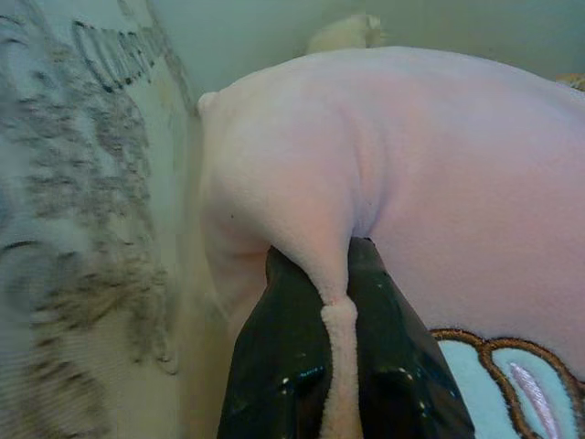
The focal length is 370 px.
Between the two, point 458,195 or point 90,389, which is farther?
point 90,389

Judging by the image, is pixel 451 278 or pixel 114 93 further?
pixel 114 93

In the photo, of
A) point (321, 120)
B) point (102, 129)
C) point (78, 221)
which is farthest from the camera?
point (102, 129)

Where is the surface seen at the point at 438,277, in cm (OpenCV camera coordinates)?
(3.8, 1.5, 10.0)

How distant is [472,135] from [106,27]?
45.2 centimetres

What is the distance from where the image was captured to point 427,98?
0.423ft

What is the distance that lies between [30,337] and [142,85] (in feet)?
1.514

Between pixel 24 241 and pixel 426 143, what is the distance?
0.150m

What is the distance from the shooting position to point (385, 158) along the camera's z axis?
105 millimetres

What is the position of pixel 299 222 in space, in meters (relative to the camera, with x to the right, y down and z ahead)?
(0.001, 0.000, 0.073)

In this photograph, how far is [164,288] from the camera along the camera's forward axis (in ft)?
0.986

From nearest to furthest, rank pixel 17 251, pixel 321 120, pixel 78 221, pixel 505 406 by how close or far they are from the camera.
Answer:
pixel 505 406 < pixel 321 120 < pixel 17 251 < pixel 78 221

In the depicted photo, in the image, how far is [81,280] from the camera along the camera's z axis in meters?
0.174

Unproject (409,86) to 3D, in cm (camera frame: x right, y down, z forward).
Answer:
(4.1, -4.8, 13.4)

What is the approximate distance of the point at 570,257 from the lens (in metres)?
0.098

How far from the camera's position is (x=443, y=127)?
11.8 cm

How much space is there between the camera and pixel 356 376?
5.9cm

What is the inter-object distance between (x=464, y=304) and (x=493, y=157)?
0.152 feet

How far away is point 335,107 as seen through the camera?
110mm

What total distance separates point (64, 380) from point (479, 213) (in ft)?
0.512

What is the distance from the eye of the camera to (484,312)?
9.6 cm

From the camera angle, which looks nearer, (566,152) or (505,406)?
(505,406)

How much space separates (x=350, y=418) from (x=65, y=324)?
5.45 inches
